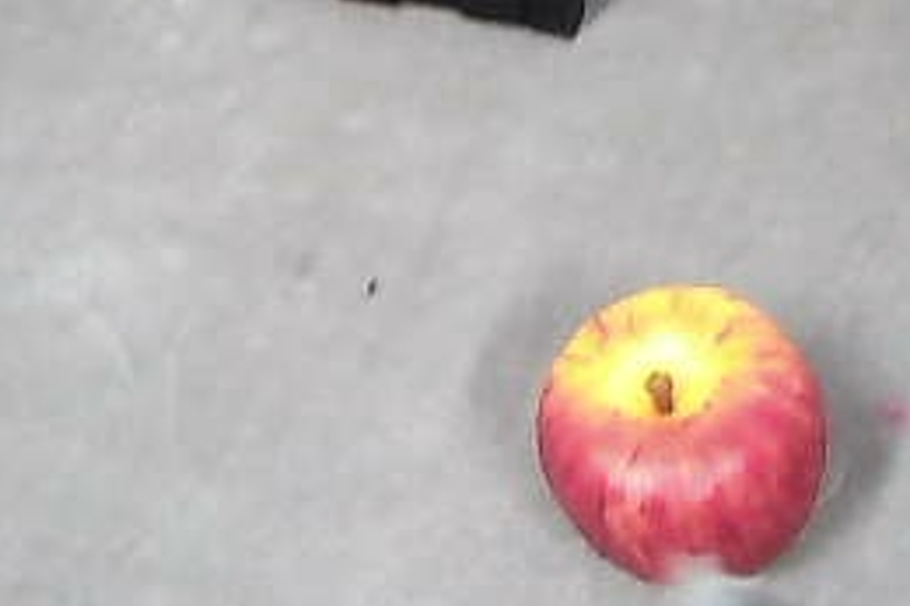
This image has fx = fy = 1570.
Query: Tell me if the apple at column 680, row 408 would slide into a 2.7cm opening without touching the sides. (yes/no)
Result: no
